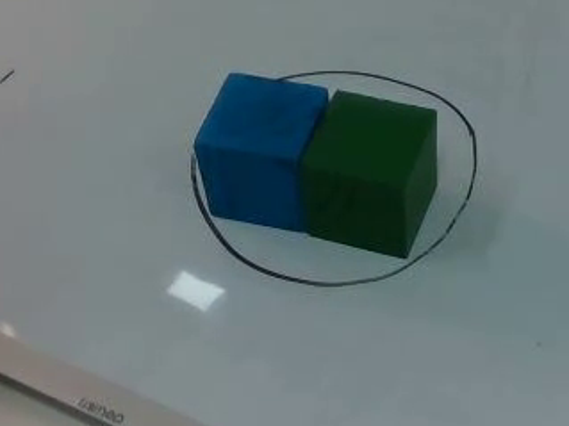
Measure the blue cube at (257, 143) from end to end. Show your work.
Real span ≈ 6.6 cm
Edge pixels: (243, 220), (269, 79)
Span in the image = sqrt((269 - 243)^2 + (220 - 79)^2) = 143 px
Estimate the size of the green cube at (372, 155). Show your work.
Real span ≈ 6.7 cm
Edge pixels: (352, 244), (386, 100)
Span in the image = sqrt((386 - 352)^2 + (244 - 100)^2) = 148 px
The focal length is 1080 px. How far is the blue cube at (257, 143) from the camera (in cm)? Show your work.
Depth = focal length * real span / span in the image = 1080 * 6.6 / 143 = 49.8 cm
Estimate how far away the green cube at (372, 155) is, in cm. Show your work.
Depth = focal length * real span / span in the image = 1080 * 6.7 / 148 = 48.9 cm
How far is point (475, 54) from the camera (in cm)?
59.3
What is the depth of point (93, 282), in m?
0.499
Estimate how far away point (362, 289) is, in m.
0.488
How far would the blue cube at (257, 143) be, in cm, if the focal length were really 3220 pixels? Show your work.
Depth = focal length * real span / span in the image = 3220 * 6.6 / 143 = 148.6 cm
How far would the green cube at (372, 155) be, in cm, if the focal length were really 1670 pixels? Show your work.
Depth = focal length * real span / span in the image = 1670 * 6.7 / 148 = 75.6 cm
